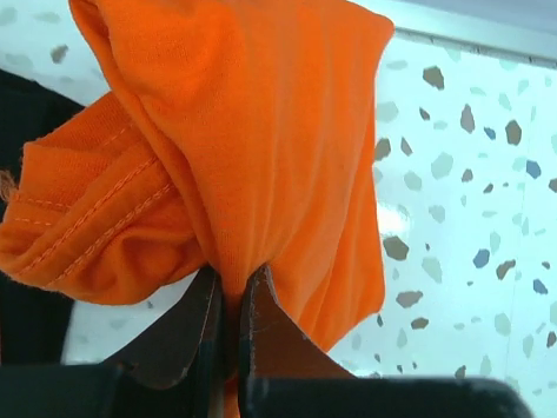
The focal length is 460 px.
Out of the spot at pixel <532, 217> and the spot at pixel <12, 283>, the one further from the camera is the spot at pixel <532, 217>.
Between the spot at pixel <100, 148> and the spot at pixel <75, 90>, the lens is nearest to the spot at pixel <100, 148>.
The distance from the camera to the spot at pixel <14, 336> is 23.9 centimeters.
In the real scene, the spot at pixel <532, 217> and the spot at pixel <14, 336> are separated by 36.1 centimeters, point to point.
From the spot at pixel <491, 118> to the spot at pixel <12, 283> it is 33.8 centimeters.
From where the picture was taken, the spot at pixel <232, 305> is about 10.7 centimeters away.
